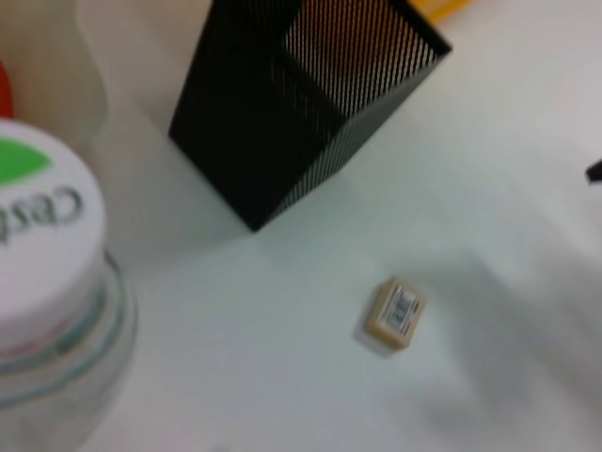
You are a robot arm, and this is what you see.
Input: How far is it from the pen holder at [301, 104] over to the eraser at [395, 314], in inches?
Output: 5.2 inches.
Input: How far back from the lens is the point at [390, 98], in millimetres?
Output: 233 millimetres.
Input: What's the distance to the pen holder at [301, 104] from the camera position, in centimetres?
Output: 21.8 centimetres.
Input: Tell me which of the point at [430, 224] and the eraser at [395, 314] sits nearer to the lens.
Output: The eraser at [395, 314].
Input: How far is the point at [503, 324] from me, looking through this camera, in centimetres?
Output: 33.8 centimetres.
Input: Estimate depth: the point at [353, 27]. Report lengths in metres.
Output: 0.276 metres.
